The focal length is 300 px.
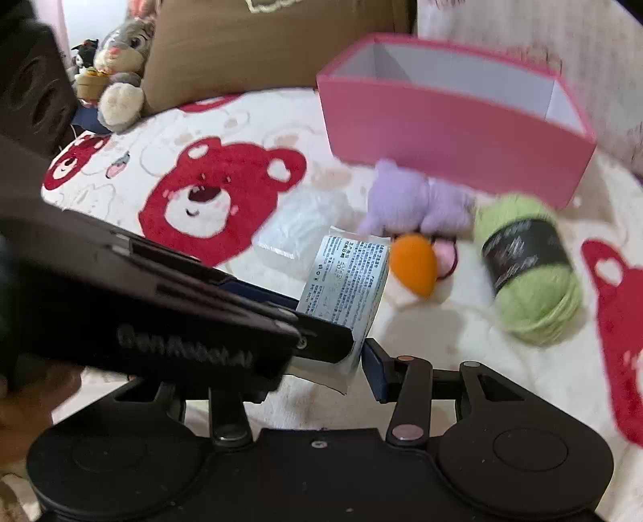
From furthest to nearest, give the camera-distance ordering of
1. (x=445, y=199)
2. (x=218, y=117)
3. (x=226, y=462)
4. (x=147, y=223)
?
(x=218, y=117), (x=147, y=223), (x=445, y=199), (x=226, y=462)

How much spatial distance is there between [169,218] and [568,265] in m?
0.393

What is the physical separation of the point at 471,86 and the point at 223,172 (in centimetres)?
37.4

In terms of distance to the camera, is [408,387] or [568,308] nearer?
[408,387]

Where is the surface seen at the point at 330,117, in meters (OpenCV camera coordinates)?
(0.013, -0.170, 0.270)

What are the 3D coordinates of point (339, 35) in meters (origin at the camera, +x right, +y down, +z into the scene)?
(0.033, -0.378, 0.338)

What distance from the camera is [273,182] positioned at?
329 millimetres

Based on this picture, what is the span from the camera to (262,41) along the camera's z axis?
0.376 meters

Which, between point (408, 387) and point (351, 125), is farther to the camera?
point (351, 125)

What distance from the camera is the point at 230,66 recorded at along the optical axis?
0.423 metres

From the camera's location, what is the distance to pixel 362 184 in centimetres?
30.2

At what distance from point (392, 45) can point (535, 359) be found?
42.9 cm

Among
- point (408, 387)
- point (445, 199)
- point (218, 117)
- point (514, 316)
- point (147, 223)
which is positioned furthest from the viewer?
point (218, 117)

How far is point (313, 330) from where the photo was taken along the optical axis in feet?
0.348

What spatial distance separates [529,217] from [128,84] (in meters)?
0.770

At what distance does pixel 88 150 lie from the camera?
1.718 ft

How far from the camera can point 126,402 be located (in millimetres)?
63

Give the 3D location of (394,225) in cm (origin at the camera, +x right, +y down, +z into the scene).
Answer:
(6.4, -5.1, 24.4)

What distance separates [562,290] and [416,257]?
0.110 m

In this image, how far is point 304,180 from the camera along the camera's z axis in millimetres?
321

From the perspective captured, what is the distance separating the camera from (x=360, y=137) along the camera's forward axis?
0.282m

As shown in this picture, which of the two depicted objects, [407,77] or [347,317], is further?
[407,77]

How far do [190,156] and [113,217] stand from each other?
0.147 m
